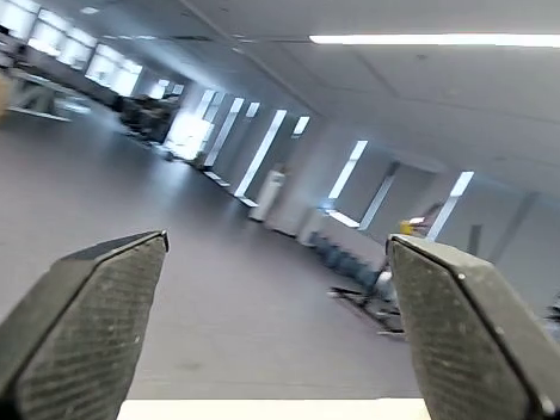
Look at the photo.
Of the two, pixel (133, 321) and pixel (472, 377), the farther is pixel (133, 321).
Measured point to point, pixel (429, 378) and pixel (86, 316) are seven centimetres apart.
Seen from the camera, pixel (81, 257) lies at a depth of seven centimetres.
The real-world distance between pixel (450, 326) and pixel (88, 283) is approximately seven centimetres.
